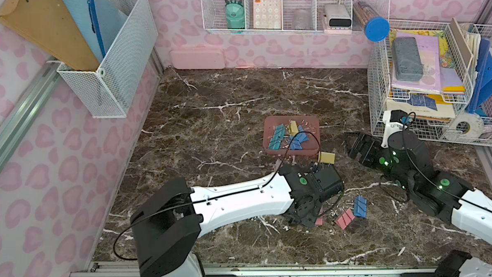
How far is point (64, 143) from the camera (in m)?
0.774
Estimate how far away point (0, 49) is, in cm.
59.7
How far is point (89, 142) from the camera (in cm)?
86.1
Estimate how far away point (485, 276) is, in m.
0.590
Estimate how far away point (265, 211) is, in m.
0.533
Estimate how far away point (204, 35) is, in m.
1.155
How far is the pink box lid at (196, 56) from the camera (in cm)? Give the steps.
True size ≈ 21.8 cm
Edges: (169, 56), (224, 56)
Size in pixels = 224 - 169 = 55 px
Focal length ≈ 310 px
Depth = focal length × true size / size in pixels = 310 × 21.8 / 55 = 122.9 cm
